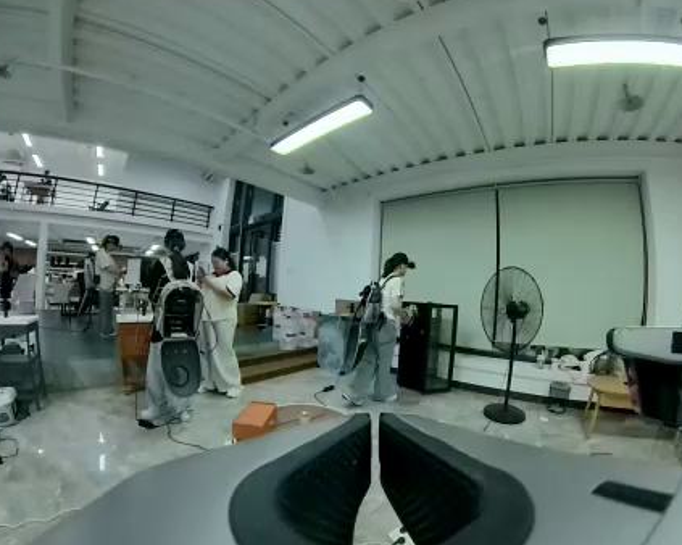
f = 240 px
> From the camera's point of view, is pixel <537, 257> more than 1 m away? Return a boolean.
true
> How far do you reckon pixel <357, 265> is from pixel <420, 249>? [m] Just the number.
1.02
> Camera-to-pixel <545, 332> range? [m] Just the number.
2.14
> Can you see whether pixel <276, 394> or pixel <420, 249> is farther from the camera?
pixel <420, 249>
